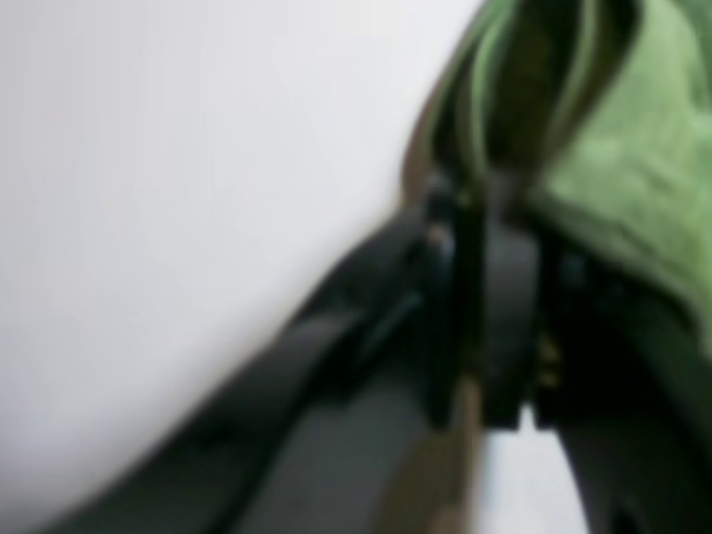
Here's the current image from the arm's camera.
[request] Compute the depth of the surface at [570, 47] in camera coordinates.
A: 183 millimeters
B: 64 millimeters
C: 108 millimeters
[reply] C
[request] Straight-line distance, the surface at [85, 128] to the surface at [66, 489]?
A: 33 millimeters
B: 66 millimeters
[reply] B
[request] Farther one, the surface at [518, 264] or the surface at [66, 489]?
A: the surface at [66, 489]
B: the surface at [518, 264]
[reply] A
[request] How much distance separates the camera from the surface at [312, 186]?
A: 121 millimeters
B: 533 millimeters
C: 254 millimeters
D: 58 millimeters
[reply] A
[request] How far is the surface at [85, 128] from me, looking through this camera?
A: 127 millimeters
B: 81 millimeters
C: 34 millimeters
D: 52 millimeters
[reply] A
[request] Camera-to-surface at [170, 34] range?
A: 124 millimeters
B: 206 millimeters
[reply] A
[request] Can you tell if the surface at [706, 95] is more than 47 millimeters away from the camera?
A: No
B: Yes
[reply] B
